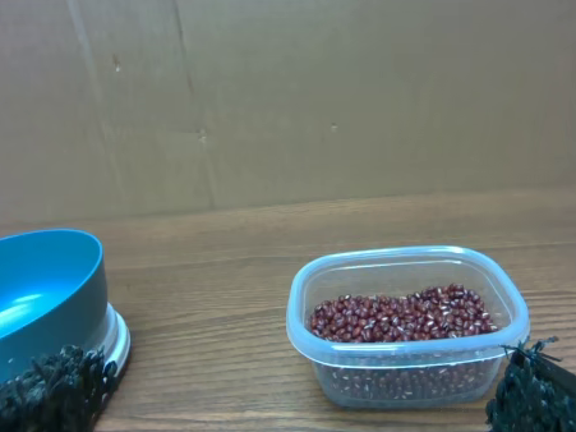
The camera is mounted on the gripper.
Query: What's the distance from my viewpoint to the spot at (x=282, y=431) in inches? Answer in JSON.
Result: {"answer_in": 11.2}
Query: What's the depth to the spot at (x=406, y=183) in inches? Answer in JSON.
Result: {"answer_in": 24.1}
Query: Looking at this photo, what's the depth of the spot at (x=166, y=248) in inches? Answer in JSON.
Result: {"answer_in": 21.8}
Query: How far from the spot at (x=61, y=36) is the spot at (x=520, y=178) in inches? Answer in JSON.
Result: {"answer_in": 26.3}
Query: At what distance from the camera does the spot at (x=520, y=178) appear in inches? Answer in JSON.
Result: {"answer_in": 23.4}
